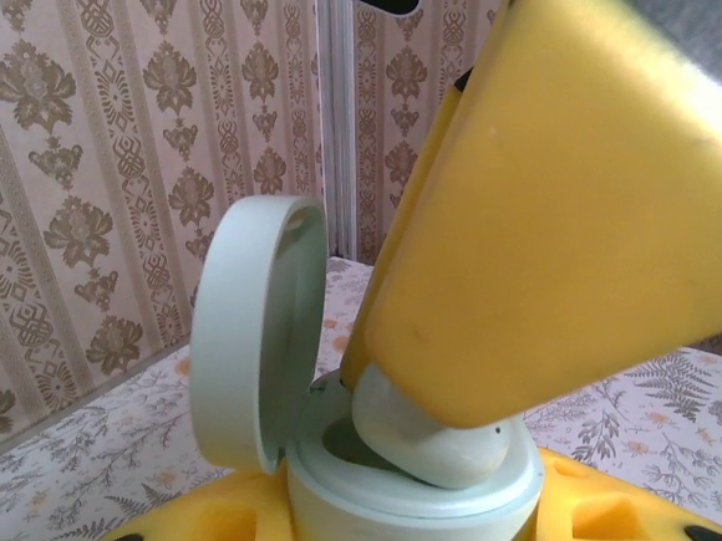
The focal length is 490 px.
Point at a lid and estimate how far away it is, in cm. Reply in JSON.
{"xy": [242, 398], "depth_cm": 6.1}
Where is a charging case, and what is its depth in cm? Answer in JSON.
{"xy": [386, 534], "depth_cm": 6.2}
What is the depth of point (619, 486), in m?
0.074
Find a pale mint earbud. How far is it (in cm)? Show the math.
Location: (452, 459)
Edge pixels: (353, 402), (498, 467)
Apparent size = √((498 − 353)² + (467 − 402)²) = 159 px
Physical size ≈ 2.1 cm
Distance from the camera = focal length × physical size ÷ apparent size = 490 × 2.1 ÷ 159 = 6.5 cm
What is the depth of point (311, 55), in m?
0.721
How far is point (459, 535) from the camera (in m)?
0.062
